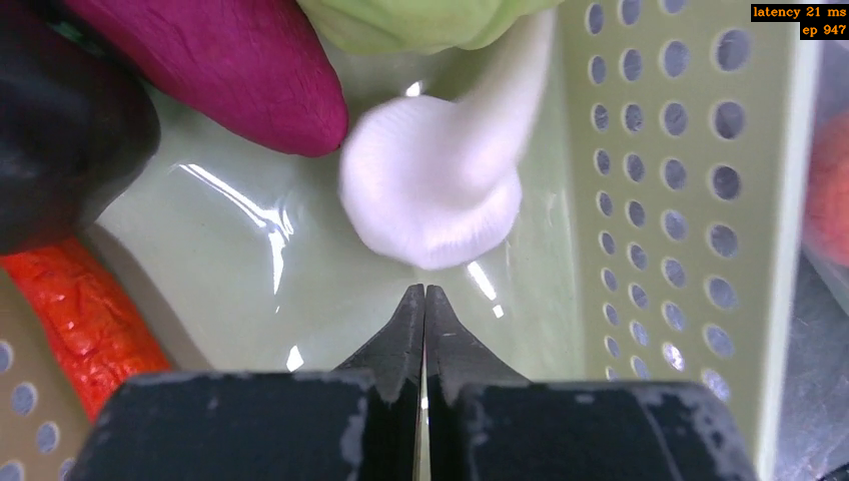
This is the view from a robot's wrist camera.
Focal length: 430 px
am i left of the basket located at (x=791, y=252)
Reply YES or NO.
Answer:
YES
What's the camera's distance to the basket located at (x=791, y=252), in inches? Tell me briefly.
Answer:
The camera is 3.8 inches from the basket located at (x=791, y=252).
